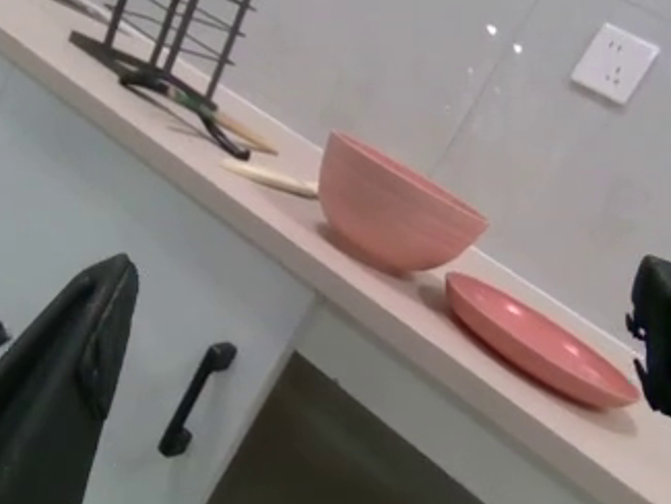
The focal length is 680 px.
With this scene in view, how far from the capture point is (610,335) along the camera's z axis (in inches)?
36.11

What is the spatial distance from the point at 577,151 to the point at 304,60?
50.1cm

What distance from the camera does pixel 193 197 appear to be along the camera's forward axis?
52.5cm

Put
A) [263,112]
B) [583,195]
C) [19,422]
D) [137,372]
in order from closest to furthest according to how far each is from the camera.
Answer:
[19,422]
[137,372]
[583,195]
[263,112]

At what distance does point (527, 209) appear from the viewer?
98.9 cm

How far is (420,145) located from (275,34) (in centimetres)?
36.1

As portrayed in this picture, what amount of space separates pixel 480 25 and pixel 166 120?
59.7 centimetres

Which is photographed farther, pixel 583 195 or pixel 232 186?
pixel 583 195

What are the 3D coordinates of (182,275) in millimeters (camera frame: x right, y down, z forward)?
(-119, 19, 527)

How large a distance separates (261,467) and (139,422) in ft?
0.393

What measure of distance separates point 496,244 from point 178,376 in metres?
0.615

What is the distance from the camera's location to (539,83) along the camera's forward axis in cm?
98.5

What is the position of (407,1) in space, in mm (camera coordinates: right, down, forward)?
(114, -399, 1102)

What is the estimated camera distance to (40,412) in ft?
0.266

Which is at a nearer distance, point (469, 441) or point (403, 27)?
point (469, 441)

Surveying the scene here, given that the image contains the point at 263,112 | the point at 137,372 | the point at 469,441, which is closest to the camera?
the point at 469,441

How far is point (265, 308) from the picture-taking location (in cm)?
48.4

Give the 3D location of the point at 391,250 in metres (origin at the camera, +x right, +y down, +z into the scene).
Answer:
(0.040, 0.000, 0.495)

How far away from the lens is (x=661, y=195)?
89.6cm

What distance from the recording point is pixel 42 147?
623 mm

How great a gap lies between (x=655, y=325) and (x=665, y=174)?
2.882 feet

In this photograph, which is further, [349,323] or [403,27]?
[403,27]

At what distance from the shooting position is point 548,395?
1.429ft
